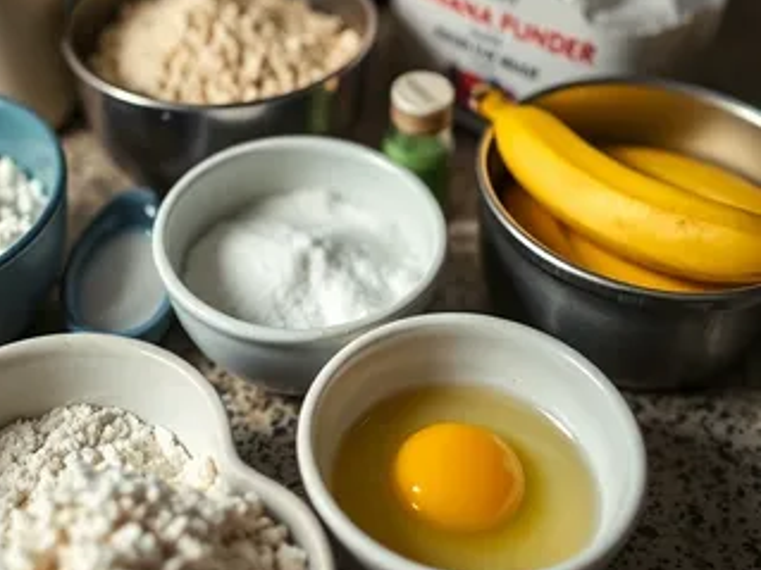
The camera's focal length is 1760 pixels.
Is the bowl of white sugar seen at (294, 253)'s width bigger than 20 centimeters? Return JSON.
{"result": false}
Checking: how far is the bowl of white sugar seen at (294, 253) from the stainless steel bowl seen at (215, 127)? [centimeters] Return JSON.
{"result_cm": 6.9}
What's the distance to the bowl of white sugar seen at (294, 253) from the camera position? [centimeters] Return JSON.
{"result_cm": 68.7}
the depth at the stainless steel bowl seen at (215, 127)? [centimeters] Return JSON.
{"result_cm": 71.9}
